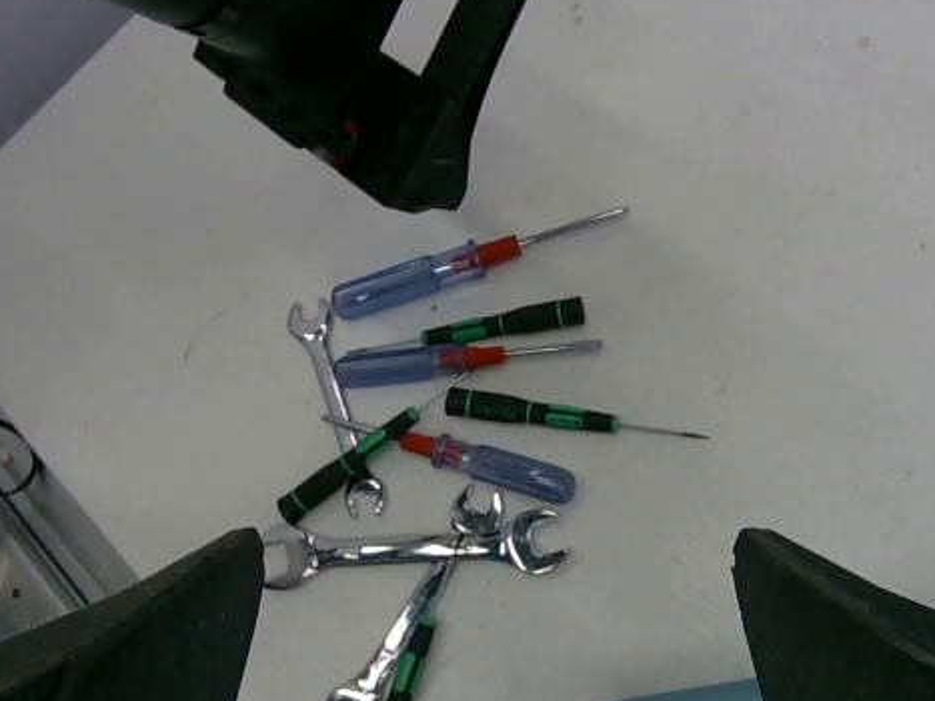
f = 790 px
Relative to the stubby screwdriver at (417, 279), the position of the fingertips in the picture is lower.
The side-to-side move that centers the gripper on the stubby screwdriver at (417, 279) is 4.8 centimeters to the left.
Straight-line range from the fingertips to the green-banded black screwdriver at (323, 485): 31.6 centimeters.
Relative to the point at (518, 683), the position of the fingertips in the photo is higher.
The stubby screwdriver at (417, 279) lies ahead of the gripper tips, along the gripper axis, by 30.1 centimeters.
